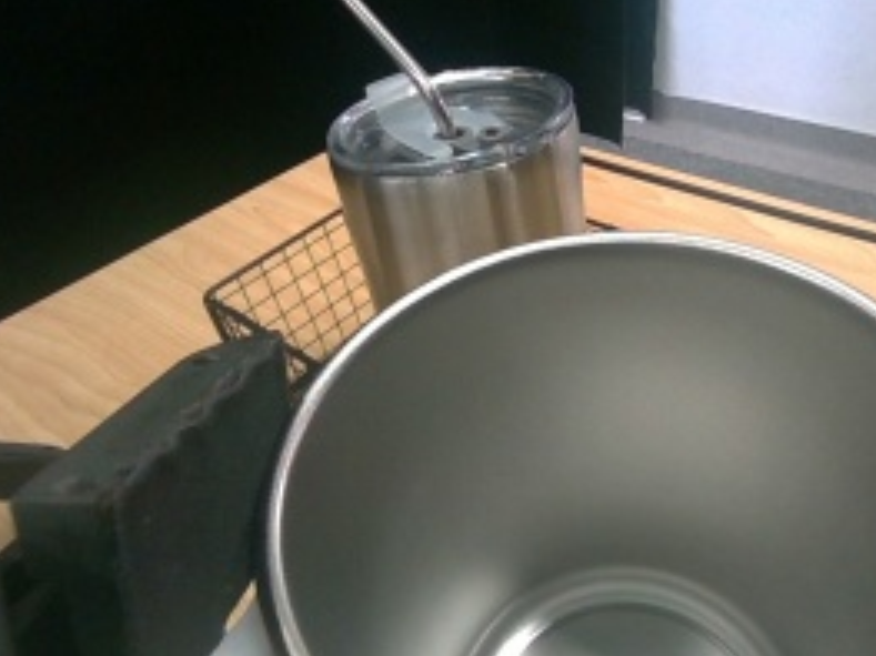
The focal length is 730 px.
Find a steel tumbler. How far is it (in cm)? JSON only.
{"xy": [454, 174], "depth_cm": 22.2}
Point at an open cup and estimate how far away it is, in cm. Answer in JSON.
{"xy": [647, 491], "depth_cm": 11.5}
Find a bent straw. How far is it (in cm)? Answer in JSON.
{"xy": [388, 38], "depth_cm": 24.4}
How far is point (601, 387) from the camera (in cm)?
11.0
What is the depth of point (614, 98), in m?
1.52
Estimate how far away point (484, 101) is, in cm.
26.1
